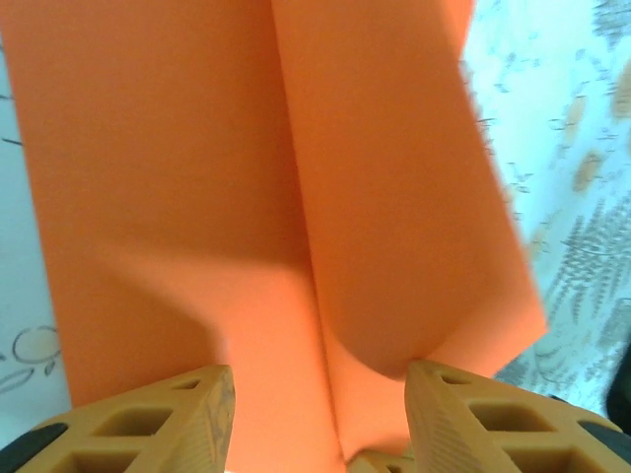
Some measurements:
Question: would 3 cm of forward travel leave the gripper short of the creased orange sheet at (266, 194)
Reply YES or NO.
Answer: NO

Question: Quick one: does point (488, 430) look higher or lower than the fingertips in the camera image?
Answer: In the camera image, point (488, 430) appears lower than the fingertips.

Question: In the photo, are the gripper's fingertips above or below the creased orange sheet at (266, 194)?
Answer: In the photo, the gripper's fingertips are below the creased orange sheet at (266, 194).

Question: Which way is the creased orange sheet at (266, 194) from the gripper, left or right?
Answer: Should be left.

